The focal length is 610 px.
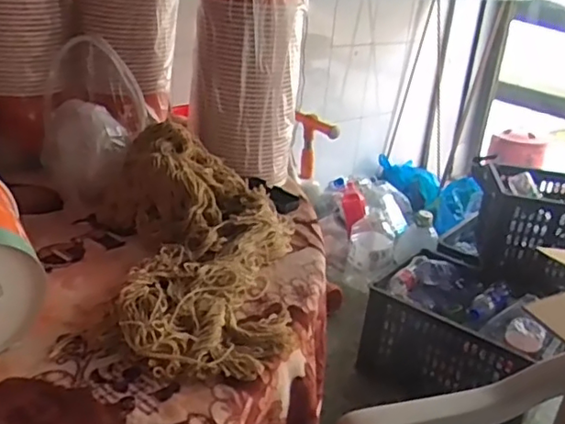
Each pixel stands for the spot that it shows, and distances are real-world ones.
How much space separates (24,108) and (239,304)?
1.653 ft

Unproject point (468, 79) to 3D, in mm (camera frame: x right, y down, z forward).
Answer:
(857, -611, 2789)

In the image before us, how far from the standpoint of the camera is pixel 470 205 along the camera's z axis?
2.29 metres

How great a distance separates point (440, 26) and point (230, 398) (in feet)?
7.76

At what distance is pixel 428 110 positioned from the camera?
2.80m

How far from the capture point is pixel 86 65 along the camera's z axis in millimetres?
940

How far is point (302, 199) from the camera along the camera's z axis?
38.62 inches

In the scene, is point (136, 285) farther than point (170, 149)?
No

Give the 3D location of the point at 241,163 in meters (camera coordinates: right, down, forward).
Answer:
(-0.066, -0.078, 0.980)

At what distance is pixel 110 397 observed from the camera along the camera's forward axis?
0.55 meters

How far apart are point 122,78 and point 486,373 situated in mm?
1165

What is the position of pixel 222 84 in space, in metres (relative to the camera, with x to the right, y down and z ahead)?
(-0.091, -0.193, 0.925)

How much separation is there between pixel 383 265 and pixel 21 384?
5.485 feet

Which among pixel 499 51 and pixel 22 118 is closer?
pixel 22 118

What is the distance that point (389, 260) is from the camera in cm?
214.6

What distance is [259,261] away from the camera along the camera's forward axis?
0.77 meters

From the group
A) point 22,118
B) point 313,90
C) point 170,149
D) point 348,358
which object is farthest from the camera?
point 313,90

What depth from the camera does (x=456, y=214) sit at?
2.34 m

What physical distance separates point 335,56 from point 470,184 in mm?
954

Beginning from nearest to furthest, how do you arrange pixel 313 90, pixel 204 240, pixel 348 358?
pixel 204 240 < pixel 348 358 < pixel 313 90

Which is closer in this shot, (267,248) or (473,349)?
(267,248)

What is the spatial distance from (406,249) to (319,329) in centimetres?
137.1

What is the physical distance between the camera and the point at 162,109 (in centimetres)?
105.6
